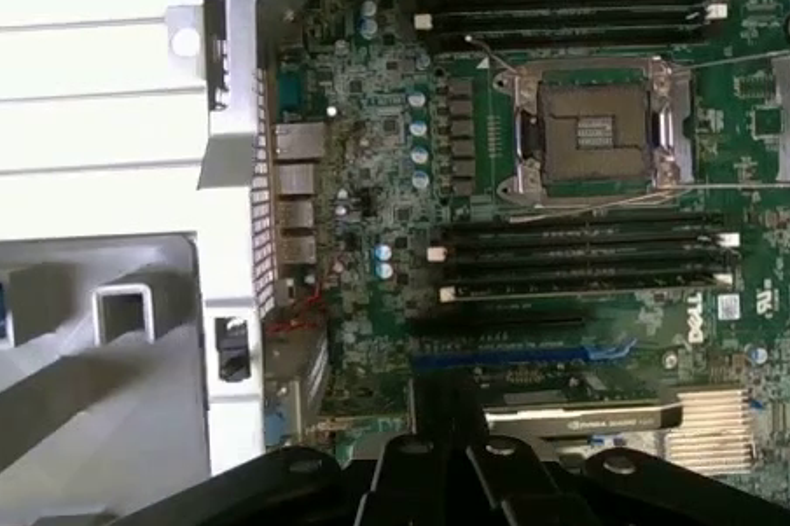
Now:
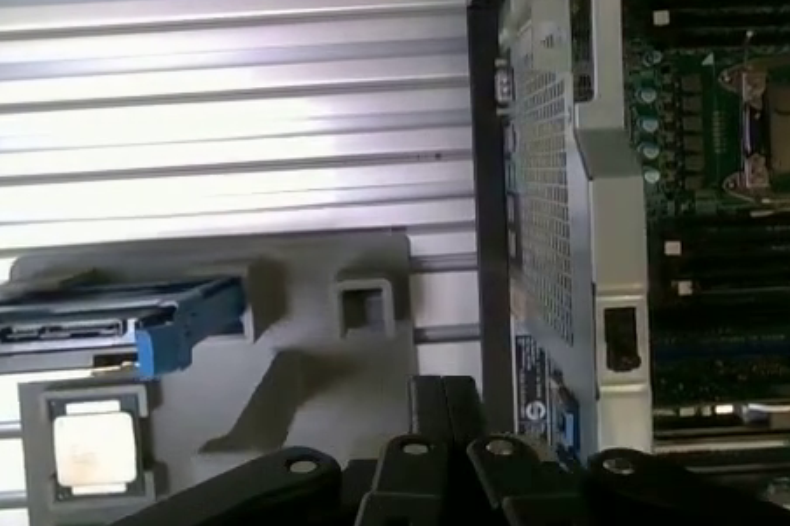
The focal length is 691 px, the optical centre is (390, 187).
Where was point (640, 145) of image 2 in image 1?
[412, 150]
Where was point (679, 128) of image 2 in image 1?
[451, 132]
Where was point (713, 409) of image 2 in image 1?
hidden
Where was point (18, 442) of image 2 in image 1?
out of view
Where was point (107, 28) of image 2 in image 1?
out of view
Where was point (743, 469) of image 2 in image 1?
hidden
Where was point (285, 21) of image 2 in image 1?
[68, 27]
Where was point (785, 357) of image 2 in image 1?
[552, 364]
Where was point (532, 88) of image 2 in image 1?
hidden
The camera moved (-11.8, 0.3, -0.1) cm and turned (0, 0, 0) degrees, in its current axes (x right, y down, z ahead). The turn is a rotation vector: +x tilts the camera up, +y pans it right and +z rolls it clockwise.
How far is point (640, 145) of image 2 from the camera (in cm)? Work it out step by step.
Same point in image 1: (412, 150)
Lens distortion: small
With the camera's turn undone = (412, 150) rotated by (0, 0, 0) degrees = (412, 150)
Parallax in x = 412 - 640 = -228 px
Pixels from centre = 412 - 390 = 22 px
Depth = (focal length * move right - pixels from centre * move ahead) / parallax = (691 * (-11.8) - 22 * (-0.1)) / (-228) = (-8153.8 - (-2.2)) / (-228) = -8151.6 / (-228) = 35.8 cm
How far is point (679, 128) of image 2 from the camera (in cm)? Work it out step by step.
Same point in image 1: (451, 132)
Lens distortion: small
With the camera's turn undone = (451, 132) rotated by (0, 0, 0) degrees = (451, 132)
Parallax in x = 451 - 679 = -228 px
Pixels from centre = 451 - 390 = 61 px
Depth = (focal length * move right - pixels from centre * move ahead) / parallax = (691 * (-11.8) - 61 * (-0.1)) / (-228) = (-8153.8 - (-6.1)) / (-228) = -8147.7 / (-228) = 35.7 cm
